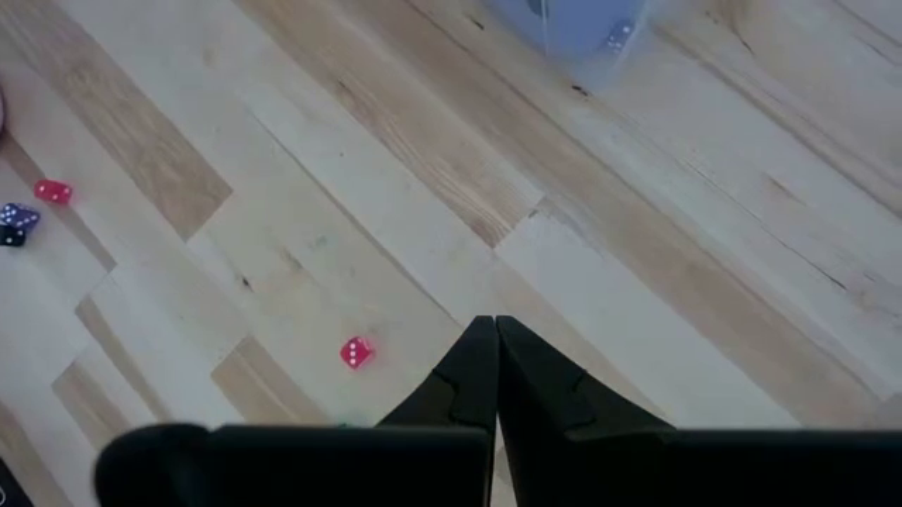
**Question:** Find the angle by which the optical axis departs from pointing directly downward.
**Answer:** Roughly 11 deg

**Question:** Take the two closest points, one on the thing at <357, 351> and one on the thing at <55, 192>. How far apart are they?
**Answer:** Roughly 22.5 centimeters

